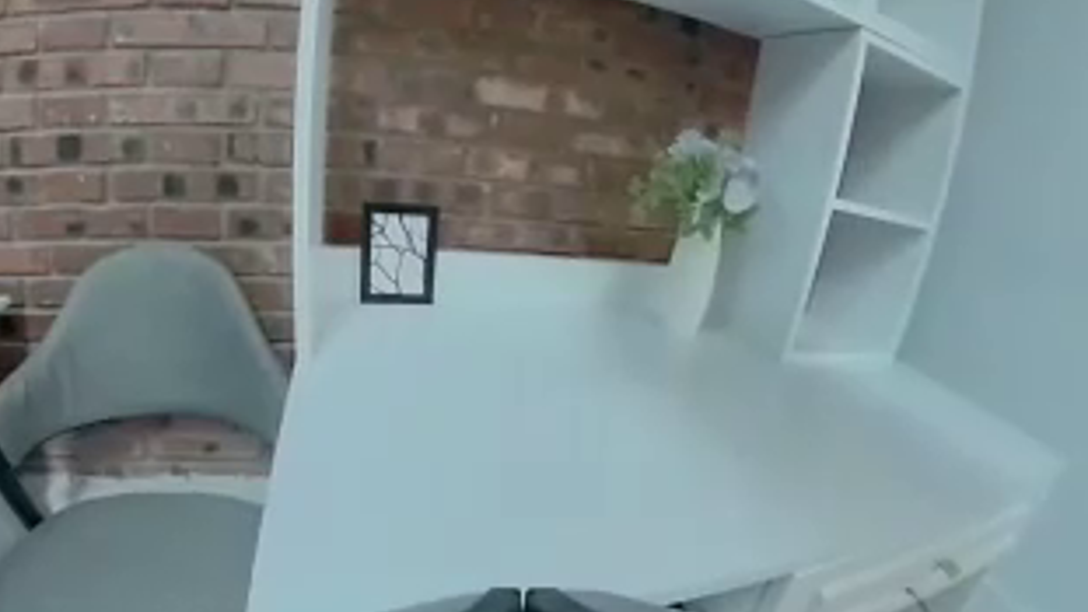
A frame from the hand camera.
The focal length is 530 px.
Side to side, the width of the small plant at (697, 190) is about 14.1 cm.
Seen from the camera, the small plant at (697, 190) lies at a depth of 67.5 cm.
